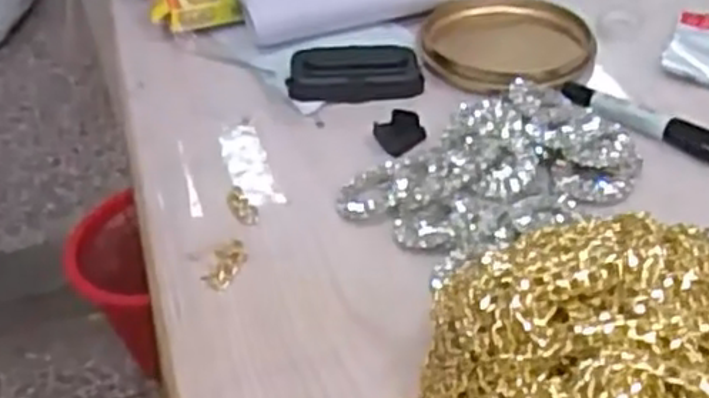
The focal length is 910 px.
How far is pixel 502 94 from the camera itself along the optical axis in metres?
0.71

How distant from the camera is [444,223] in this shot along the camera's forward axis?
0.61 metres

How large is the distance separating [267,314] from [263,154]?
159mm

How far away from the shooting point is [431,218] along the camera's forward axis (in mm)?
615

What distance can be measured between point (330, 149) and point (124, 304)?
27.45 inches

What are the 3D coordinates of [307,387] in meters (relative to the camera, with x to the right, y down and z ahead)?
(-0.027, 0.109, 0.527)

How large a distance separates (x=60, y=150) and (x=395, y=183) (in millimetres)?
1492

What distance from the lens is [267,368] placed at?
1.763ft

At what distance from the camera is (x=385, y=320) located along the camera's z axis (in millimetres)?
554

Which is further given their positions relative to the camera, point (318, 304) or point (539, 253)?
point (318, 304)

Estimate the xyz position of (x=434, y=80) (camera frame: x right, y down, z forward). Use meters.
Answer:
(0.066, -0.098, 0.755)

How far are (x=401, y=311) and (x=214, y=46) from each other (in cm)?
36.0

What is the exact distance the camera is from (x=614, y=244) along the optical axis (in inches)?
18.44

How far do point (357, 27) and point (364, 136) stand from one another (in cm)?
14.2

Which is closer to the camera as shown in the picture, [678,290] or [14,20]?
[678,290]

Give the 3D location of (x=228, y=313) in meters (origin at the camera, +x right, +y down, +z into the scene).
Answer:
(-0.079, 0.072, 0.584)

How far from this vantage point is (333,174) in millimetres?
675

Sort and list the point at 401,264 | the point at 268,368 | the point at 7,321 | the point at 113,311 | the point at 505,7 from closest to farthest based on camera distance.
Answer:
the point at 268,368
the point at 401,264
the point at 505,7
the point at 113,311
the point at 7,321

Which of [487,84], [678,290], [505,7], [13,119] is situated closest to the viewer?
[678,290]

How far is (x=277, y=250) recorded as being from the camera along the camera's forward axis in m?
0.62

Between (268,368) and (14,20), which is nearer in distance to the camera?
(268,368)

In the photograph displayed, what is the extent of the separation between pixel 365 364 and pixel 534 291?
0.385ft

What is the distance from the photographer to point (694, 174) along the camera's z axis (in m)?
0.65
